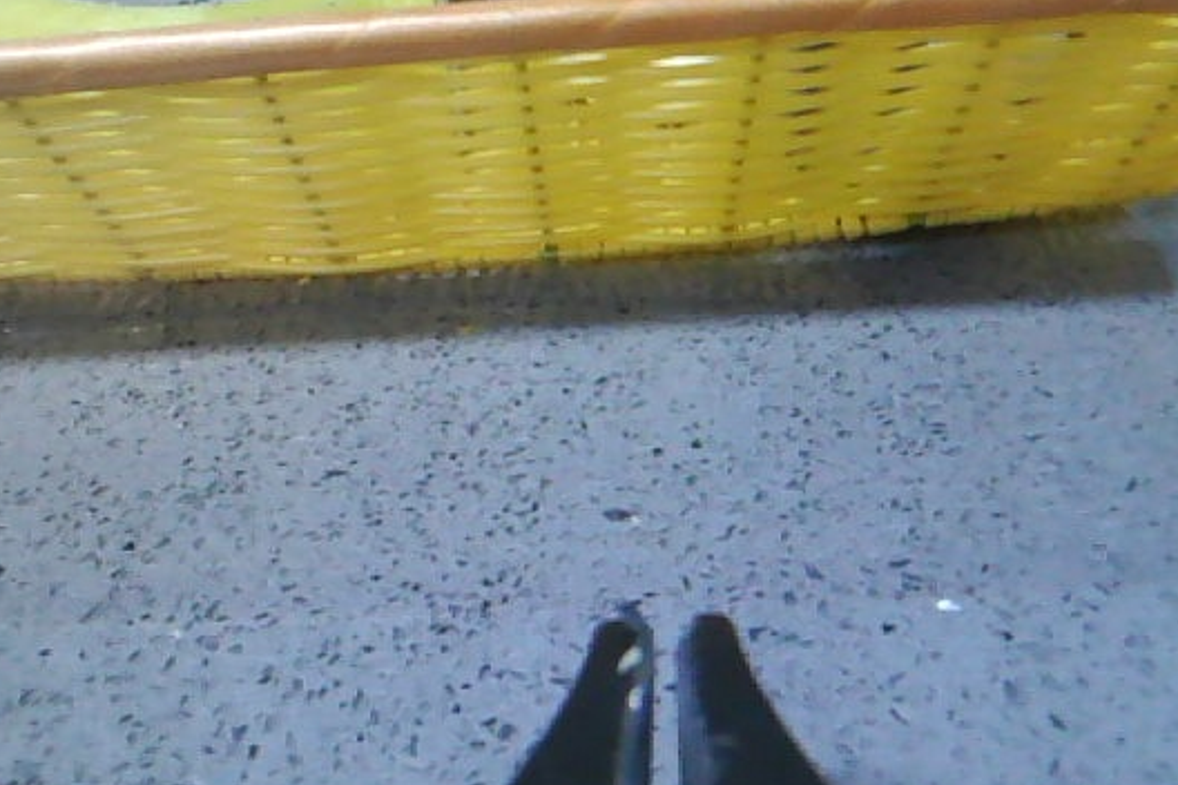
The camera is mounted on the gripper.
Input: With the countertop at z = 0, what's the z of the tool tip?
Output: 37 millimeters
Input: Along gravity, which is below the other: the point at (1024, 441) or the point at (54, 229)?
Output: The point at (1024, 441)
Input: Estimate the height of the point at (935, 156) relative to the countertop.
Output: 33 millimeters
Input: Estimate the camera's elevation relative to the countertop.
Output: 135 millimeters
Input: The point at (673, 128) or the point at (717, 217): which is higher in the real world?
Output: The point at (673, 128)
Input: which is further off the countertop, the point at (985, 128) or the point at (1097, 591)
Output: The point at (985, 128)
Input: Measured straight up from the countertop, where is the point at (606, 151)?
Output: 41 millimeters
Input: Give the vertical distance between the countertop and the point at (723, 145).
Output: 40 millimeters
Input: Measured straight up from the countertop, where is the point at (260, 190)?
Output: 35 millimeters
